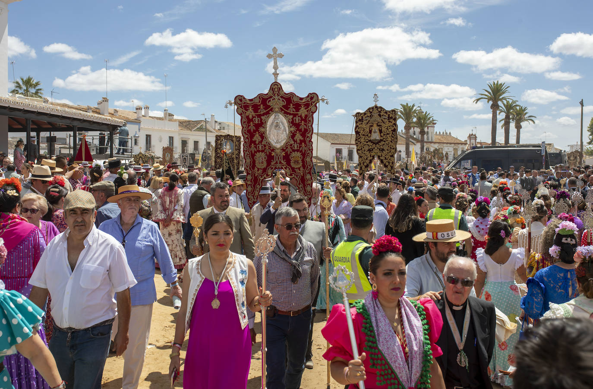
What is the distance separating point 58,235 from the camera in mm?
3684

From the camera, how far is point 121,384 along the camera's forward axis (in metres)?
5.06

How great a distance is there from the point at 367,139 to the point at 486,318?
33.7 ft

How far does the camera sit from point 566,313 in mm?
3158

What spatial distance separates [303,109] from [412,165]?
12967 mm

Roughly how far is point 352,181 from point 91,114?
15.8 metres

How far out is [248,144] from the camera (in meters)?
9.34

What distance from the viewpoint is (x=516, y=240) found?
21.3ft

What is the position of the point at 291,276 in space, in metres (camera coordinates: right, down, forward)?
(-0.05, 0.79, 4.41)

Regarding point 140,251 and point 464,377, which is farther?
point 140,251

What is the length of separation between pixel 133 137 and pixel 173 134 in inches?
336

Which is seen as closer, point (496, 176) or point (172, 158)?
point (496, 176)

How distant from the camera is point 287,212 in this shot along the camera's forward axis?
4.44 m

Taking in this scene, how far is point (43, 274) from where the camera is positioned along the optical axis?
3604mm

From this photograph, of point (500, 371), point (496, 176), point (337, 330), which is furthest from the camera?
point (496, 176)

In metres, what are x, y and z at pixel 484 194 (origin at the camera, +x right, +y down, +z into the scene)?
(5.72, 0.01, 13.95)

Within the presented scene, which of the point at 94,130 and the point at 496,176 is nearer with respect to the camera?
the point at 496,176

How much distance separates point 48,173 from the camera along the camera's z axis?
6.63 metres

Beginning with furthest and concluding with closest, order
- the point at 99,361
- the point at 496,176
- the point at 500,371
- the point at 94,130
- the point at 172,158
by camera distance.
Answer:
the point at 172,158 > the point at 94,130 > the point at 496,176 > the point at 500,371 > the point at 99,361

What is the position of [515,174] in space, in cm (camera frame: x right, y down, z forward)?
(909, -85, 1909)

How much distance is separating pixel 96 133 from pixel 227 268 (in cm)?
3849

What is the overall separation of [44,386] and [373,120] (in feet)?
36.9

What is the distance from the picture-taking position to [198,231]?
16.5 ft
